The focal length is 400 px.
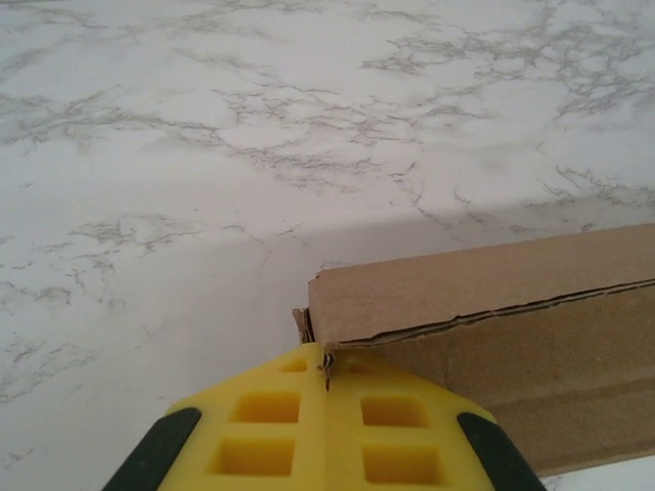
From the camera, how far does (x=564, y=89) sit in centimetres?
40.7

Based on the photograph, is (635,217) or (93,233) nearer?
(93,233)

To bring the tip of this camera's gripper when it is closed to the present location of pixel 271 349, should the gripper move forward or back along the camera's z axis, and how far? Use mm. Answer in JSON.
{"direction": "forward", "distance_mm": 170}

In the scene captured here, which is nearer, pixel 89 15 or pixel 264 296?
pixel 264 296

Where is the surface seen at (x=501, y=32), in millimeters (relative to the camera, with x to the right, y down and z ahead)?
(201, -243, 455)

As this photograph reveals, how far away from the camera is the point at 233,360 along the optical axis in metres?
0.261

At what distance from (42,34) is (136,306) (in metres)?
0.357

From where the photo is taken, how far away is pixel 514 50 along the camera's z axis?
0.437m

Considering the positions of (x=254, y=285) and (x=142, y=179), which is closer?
(x=254, y=285)

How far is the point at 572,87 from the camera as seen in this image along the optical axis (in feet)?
1.342

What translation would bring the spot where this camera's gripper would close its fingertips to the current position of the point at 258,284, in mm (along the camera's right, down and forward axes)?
(-50, 0, 193)

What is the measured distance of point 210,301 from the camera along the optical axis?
0.281 metres

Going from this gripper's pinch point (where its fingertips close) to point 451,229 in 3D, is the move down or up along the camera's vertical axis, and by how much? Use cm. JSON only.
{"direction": "up", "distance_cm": 4.1}

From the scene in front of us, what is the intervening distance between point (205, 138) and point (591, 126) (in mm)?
364

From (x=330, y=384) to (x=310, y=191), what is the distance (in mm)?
268

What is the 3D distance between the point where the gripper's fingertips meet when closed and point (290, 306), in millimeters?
188

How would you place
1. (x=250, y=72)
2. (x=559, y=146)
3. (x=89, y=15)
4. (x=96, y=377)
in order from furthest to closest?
1. (x=89, y=15)
2. (x=250, y=72)
3. (x=559, y=146)
4. (x=96, y=377)

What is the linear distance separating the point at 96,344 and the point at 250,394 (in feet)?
0.790

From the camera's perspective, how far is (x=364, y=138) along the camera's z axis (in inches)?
14.32

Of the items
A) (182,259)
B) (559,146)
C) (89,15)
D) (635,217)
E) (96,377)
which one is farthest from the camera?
(89,15)

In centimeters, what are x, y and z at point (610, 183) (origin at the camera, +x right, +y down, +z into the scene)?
(24.8, -5.3, 34.6)

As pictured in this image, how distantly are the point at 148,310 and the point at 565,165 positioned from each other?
1.195 ft

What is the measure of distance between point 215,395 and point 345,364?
0.087 ft

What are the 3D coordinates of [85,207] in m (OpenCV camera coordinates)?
(-0.193, -0.029, 0.318)

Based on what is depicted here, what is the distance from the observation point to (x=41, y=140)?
1.156ft

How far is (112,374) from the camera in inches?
10.00

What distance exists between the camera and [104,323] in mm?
271
